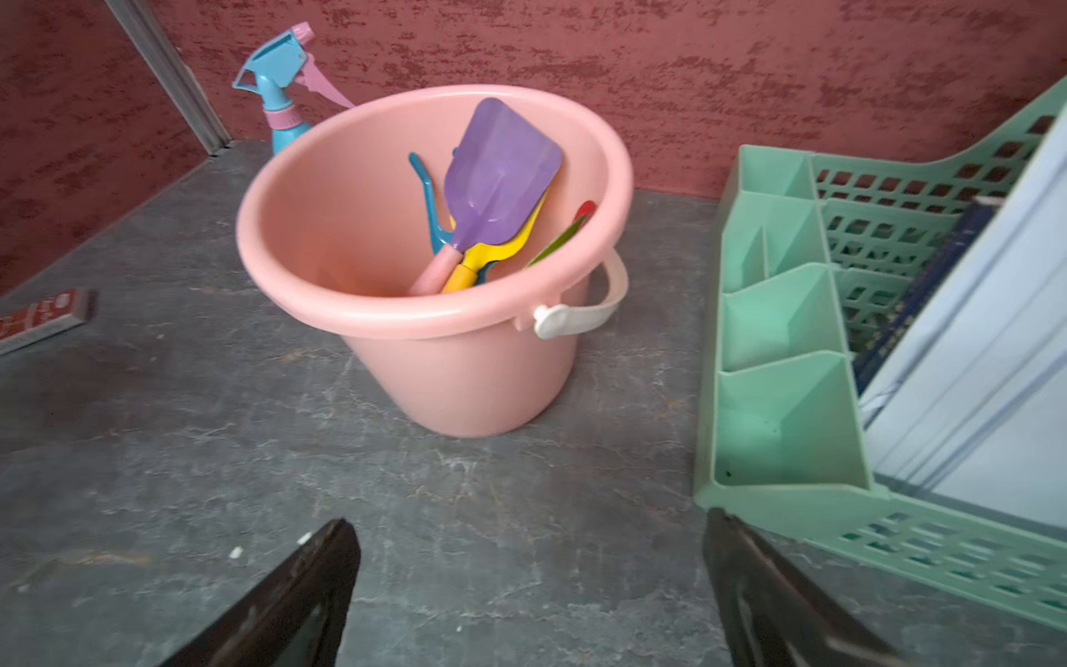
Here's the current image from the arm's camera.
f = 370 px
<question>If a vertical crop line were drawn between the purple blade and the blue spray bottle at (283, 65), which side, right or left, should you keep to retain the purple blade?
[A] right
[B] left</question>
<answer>A</answer>
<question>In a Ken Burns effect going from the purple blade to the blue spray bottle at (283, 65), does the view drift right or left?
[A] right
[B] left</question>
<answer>B</answer>
